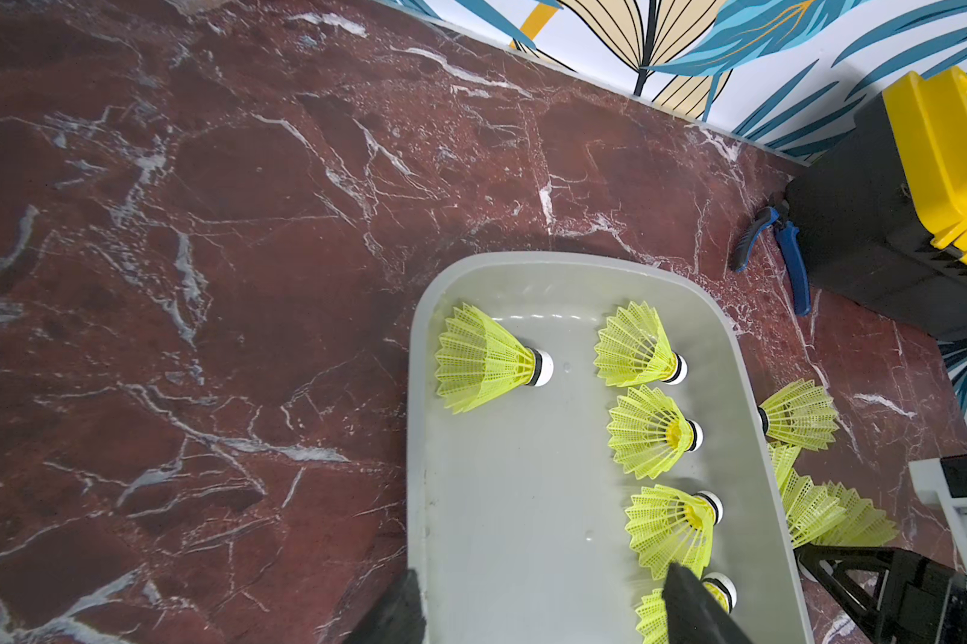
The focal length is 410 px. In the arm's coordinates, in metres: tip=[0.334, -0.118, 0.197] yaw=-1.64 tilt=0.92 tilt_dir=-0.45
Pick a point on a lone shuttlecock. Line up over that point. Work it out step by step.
Lone shuttlecock: at (485, 361)
Going straight down, the gripper lands at: (412, 546)
Gap right in the picture: about 0.021 m
Gap up in the picture: about 0.096 m
Picture right, in the arm's axes = (cos(yaw), sin(yaw)) = (cos(-1.64), sin(-1.64)) = (-0.069, -0.998)
Picture up, in the arm's axes = (-sin(yaw), cos(yaw)) = (0.998, -0.069)
Move = gap right * picture right + gap up * picture up = 0.021 * (-0.069, -0.998) + 0.096 * (0.998, -0.069) = (0.094, -0.028) m
Target = tip + move = (0.334, -0.118) + (0.094, -0.028) = (0.428, -0.146) m
Distance to move = sqrt(0.094^2 + (-0.028)^2) = 0.098 m
Lined up already (within 0.02 m)? 0.098 >= 0.02, so no
